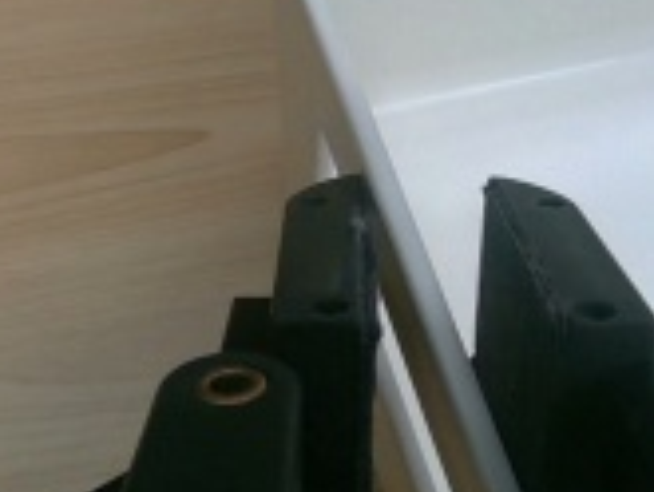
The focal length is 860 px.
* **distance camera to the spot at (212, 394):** 73 millimetres
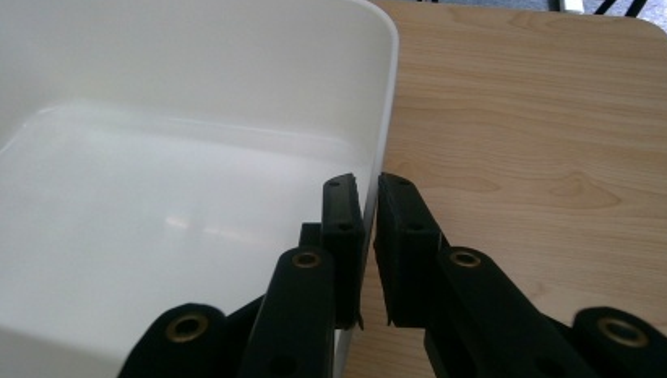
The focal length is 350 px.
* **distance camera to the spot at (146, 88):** 240 millimetres
